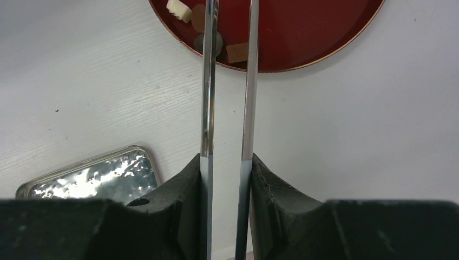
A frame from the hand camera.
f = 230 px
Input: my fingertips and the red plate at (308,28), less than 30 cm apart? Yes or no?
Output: Yes.
